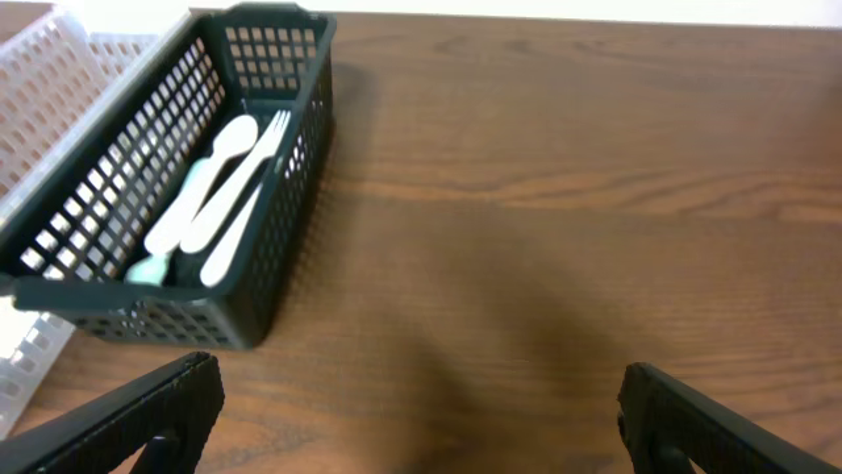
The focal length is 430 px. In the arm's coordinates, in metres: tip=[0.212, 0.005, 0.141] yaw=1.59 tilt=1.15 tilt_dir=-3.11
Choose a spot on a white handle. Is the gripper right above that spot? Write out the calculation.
White handle: at (167, 231)
Where the gripper would land: below the image
Error right in the image ≈ -0.187 m
Error up in the image ≈ 0.170 m
Image right, in the arm's axes = (cos(yaw), sin(yaw)) = (cos(1.59), sin(1.59)) = (-0.019, 1.000)
Image up, in the arm's axes = (-sin(yaw), cos(yaw)) = (-1.000, -0.019)
Move = error right × image right + error up × image up = -0.187 × (-0.019, 1.000) + 0.170 × (-1.000, -0.019) = (-0.166, -0.190) m
Goal = tip + move = (0.212, 0.005) + (-0.166, -0.190) = (0.046, -0.185) m
Distance to move = √((-0.166)² + (-0.190)²) = 0.252 m
Lined up (within 0.02 m)? 0.252 ≥ 0.02, so no
